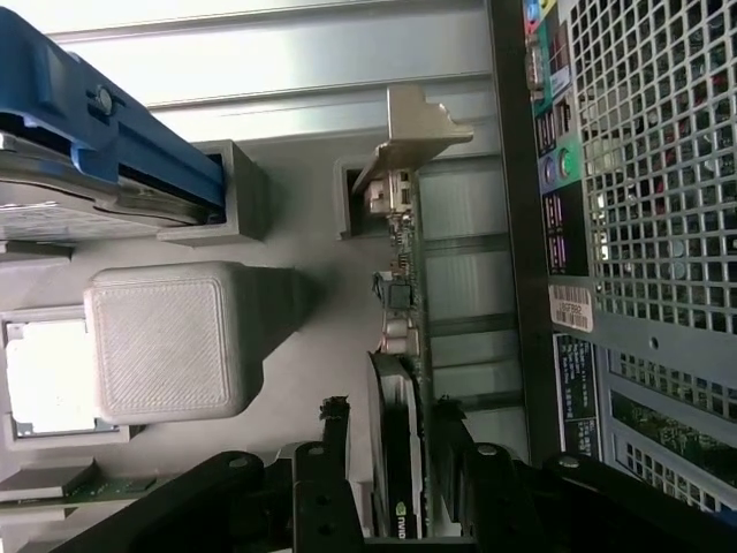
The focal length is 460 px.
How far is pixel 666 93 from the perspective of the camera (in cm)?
12.3

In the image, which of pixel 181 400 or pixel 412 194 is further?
pixel 412 194

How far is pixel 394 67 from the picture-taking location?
0.221m

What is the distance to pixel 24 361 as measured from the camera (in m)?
0.203

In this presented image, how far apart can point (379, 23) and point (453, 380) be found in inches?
7.09

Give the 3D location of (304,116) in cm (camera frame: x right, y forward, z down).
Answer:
(-3.1, 22.3, -8.1)

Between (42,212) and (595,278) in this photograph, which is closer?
(42,212)

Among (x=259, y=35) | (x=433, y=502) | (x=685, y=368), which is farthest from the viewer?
(x=259, y=35)

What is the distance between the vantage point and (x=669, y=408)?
14.5 cm

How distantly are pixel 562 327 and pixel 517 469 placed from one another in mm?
115

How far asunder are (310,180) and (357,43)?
0.235ft

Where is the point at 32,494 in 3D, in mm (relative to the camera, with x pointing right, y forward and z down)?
(-146, 196, 93)

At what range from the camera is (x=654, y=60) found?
12.3cm

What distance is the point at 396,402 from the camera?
146mm

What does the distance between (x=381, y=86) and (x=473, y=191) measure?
2.70 inches

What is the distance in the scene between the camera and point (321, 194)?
220 millimetres

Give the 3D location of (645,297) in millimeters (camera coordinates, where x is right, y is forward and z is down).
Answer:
(86, 138, 5)

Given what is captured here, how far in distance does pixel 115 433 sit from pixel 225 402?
164 mm

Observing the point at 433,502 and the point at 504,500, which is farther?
the point at 433,502

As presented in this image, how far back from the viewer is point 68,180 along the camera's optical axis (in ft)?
0.319

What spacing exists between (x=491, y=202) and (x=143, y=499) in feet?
0.625

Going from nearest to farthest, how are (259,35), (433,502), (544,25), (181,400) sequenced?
(181,400), (433,502), (544,25), (259,35)

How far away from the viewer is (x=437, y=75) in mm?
221
